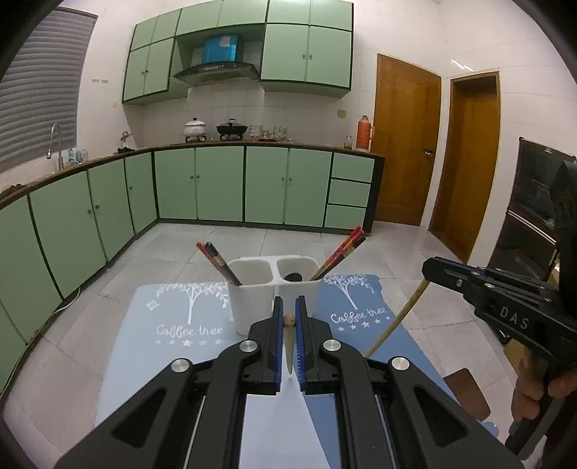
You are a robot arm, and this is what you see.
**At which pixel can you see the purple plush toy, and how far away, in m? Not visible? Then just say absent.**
absent

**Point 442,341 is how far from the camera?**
0.935 m.

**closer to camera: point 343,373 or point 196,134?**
Point 343,373.

